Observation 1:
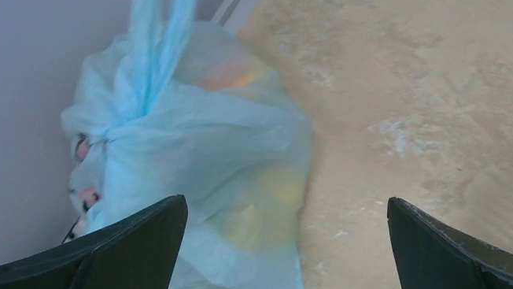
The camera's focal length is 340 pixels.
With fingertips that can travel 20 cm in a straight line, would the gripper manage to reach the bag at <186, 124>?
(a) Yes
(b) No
(a)

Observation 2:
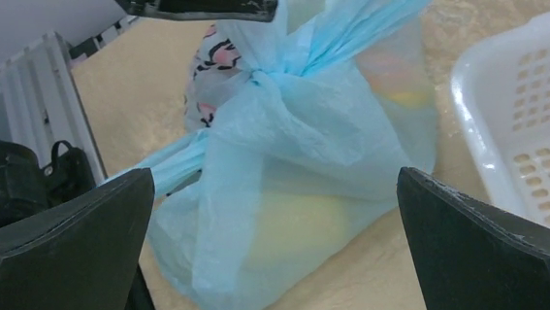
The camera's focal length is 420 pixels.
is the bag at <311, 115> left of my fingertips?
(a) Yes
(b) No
(b)

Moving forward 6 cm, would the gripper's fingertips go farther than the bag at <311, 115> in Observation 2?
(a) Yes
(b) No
(b)

